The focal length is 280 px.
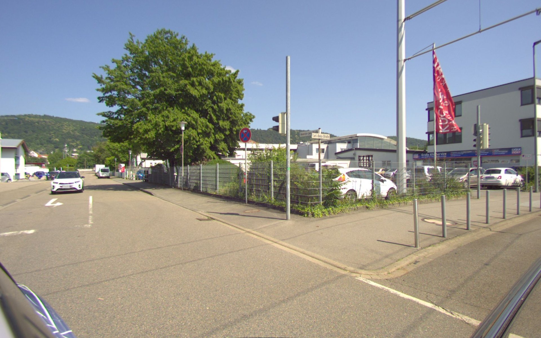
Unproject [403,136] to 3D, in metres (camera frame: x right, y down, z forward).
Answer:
(5.35, -1.19, 11.00)

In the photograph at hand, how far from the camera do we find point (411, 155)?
145 ft

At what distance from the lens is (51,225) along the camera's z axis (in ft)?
26.4

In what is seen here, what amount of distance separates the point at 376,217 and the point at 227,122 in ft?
58.7

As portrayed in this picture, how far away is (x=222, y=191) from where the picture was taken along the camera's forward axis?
13.7m

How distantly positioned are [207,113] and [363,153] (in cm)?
3823

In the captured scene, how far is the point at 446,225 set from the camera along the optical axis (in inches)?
287

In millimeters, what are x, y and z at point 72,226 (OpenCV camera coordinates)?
(-5361, 1573, 7784)

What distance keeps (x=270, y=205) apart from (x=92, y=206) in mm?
8134

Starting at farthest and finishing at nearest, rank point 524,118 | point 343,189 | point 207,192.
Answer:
point 524,118
point 207,192
point 343,189

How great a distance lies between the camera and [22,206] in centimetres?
1300

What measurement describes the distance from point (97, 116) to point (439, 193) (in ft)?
73.1

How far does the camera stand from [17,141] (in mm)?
47589

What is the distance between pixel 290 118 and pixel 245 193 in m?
5.11

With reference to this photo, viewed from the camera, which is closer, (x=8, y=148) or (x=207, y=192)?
(x=207, y=192)

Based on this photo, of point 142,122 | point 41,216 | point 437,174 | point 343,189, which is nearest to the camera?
point 343,189

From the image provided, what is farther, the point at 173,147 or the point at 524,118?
the point at 524,118

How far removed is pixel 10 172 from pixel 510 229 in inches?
2338

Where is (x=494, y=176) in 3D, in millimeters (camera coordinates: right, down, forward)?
(16192, 582, 19984)

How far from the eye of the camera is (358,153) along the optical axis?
55.8 m

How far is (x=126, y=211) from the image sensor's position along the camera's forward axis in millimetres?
10471

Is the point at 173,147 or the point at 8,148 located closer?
the point at 173,147

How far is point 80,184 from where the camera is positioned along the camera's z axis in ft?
65.1
